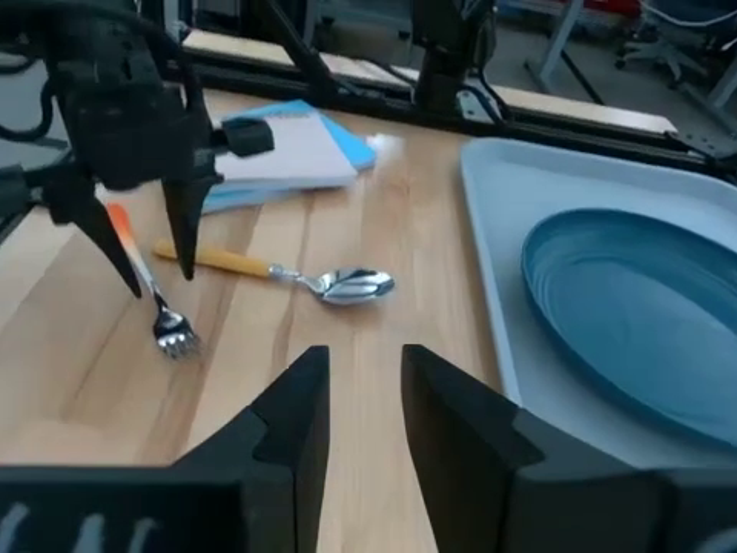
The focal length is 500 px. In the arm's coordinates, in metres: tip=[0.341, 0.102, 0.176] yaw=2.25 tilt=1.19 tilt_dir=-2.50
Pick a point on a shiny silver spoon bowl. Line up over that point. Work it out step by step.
Shiny silver spoon bowl: at (349, 286)
Going straight down, the gripper lands: below the image
Gap right in the image ≈ 0.029 m
Gap up in the image ≈ 0.200 m
Image right, in the arm's axes = (cos(yaw), sin(yaw)) = (cos(2.25), sin(2.25)) = (-0.628, 0.778)
Image up, in the arm's axes = (-sin(yaw), cos(yaw)) = (-0.778, -0.628)
Move = gap right × image right + gap up × image up = 0.029 × (-0.628, 0.778) + 0.200 × (-0.778, -0.628) = (-0.174, -0.103) m
Goal = tip + move = (0.341, 0.102) + (-0.174, -0.103) = (0.167, -0.001) m
Length of the move = √((-0.174)² + (-0.103)²) = 0.202 m
Lined up before the move (within 0.02 m)? 0.202 ≥ 0.02, so no
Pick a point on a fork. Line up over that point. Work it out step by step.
Fork: at (178, 340)
Going straight down, the gripper lands: below the image
Gap right in the image ≈ -0.084 m
Gap up in the image ≈ 0.146 m
Image right, in the arm's axes = (cos(yaw), sin(yaw)) = (cos(2.25), sin(2.25)) = (-0.628, 0.778)
Image up, in the arm's axes = (-sin(yaw), cos(yaw)) = (-0.778, -0.628)
Move = gap right × image right + gap up × image up = -0.084 × (-0.628, 0.778) + 0.146 × (-0.778, -0.628) = (-0.061, -0.157) m
Goal = tip + move = (0.341, 0.102) + (-0.061, -0.157) = (0.280, -0.055) m
Length of the move = √((-0.061)² + (-0.157)²) = 0.168 m
Lined up before the move (within 0.02 m)? 0.168 ≥ 0.02, so no
